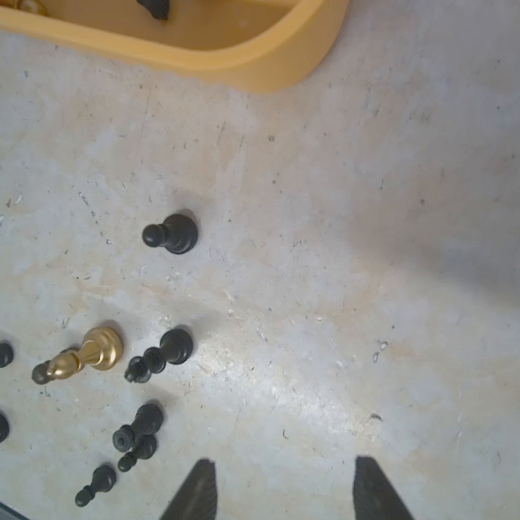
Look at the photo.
Question: Is the black pawn located at (x=173, y=234) placed to the left of the hand?
(A) No
(B) Yes
Answer: (B)

Question: Hey, if I nudge the gripper 15 cm forward, are the fingertips going to end up past the black pawn located at (x=173, y=234)?
(A) Yes
(B) No
Answer: (A)

